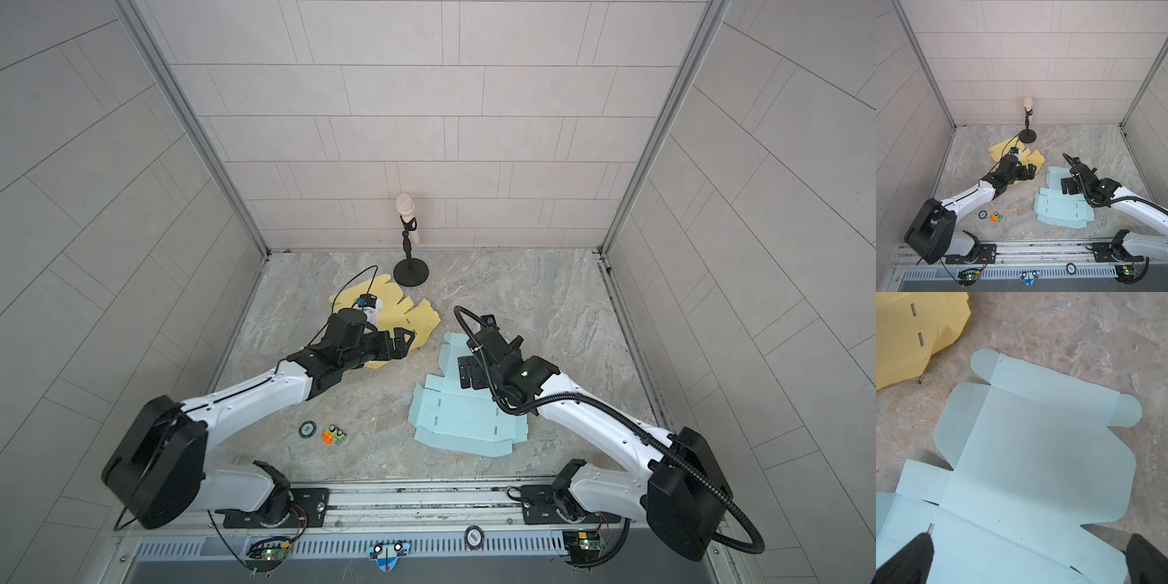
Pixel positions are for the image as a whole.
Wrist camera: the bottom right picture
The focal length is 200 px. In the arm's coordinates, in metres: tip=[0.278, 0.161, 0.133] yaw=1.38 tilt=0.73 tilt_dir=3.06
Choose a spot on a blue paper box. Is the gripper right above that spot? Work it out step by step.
Blue paper box: at (1028, 455)
Going straight down, the gripper lands at: (1033, 513)
Error right in the picture ≈ -0.006 m
Error up in the picture ≈ 0.057 m
Picture right, in the arm's axes = (cos(yaw), sin(yaw)) = (cos(1.38), sin(1.38)) = (0.190, 0.982)
Picture up, in the arm's axes = (-sin(yaw), cos(yaw)) = (-0.982, 0.190)
Move = error right × picture right + error up × picture up = -0.006 × (0.190, 0.982) + 0.057 × (-0.982, 0.190) = (-0.057, 0.005) m
New position = tip + move = (0.278, 0.161) + (-0.057, 0.005) = (0.221, 0.166) m
Length of the move = √((-0.057)² + 0.005²) = 0.057 m
Lined up (within 0.02 m)? 0.057 ≥ 0.02, so no
